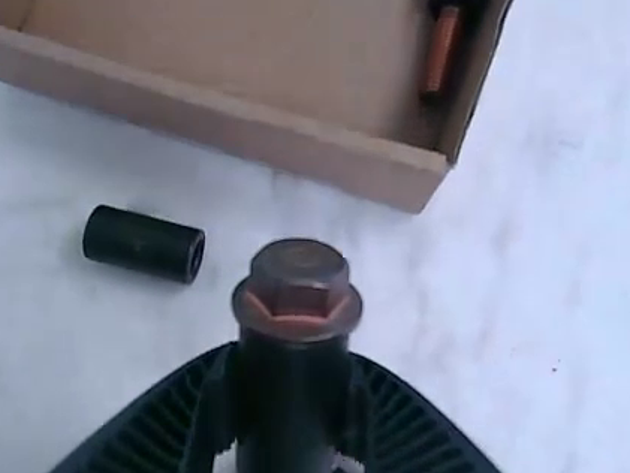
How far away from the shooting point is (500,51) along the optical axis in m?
0.237

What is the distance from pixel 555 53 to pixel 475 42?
0.120ft

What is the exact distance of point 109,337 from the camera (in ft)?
0.700

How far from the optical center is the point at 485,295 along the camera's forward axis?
217 millimetres

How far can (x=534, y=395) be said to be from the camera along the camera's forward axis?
0.690ft

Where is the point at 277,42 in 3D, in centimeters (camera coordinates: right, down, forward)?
(-1.3, -6.7, 23.5)

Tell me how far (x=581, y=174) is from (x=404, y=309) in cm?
7.5

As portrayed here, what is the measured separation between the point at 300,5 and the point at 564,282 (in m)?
0.130

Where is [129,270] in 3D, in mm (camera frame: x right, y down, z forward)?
(-58, 11, 210)

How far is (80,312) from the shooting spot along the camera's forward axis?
215mm

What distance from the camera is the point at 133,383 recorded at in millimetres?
210

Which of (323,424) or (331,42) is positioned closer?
(323,424)

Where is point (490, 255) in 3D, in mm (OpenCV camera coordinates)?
(57, 6, 220)

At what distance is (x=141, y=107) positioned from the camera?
208 mm

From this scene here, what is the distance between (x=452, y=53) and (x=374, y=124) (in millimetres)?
34

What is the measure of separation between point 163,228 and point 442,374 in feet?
0.322

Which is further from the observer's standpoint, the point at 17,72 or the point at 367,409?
the point at 17,72

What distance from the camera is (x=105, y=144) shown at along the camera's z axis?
8.93 inches

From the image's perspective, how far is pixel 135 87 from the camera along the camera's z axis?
0.628 feet

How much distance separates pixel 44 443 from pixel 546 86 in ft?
0.661
